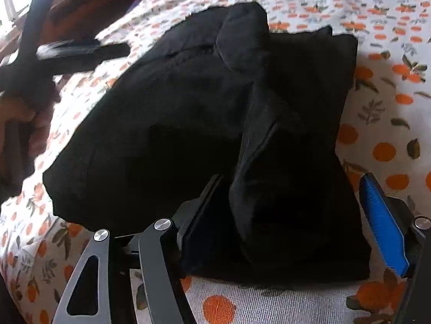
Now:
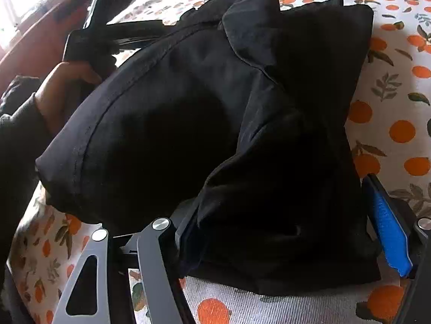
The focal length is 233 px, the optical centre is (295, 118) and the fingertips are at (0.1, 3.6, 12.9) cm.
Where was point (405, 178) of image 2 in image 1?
[386, 192]
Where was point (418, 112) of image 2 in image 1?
[399, 135]
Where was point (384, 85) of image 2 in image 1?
[369, 111]
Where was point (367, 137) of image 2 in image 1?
[353, 156]
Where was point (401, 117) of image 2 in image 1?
[383, 140]
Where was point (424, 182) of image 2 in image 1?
[403, 195]
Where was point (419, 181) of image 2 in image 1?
[398, 195]
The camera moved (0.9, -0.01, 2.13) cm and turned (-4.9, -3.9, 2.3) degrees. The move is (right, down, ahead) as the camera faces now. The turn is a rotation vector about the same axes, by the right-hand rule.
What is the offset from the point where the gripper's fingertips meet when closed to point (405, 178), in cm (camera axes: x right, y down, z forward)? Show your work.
Match in image 1: (386, 192)
Lens distortion: too large to triangulate
Estimated depth ≈ 13.5 cm
Right of the camera ≈ 7.1 cm
Down from the camera ≈ 3.9 cm
From the fingertips = (right, down, depth) - fingertips = (7.1, 3.9, 13.5) - (0.1, 3.6, 12.9) = (7.0, 0.3, 0.6) cm
Would the fingertips close on that exact spot? no
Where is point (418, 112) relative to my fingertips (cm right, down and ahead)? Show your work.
Match in image 1: (399, 135)
Lens distortion: too large to triangulate
Estimated depth ≈ 17.1 cm
Right of the camera ≈ 10.1 cm
Down from the camera ≈ -0.5 cm
From the fingertips = (right, down, depth) - fingertips = (10.1, -0.5, 17.1) - (0.1, 3.6, 12.9) = (10.0, -4.1, 4.2) cm
Would the fingertips close on that exact spot? no
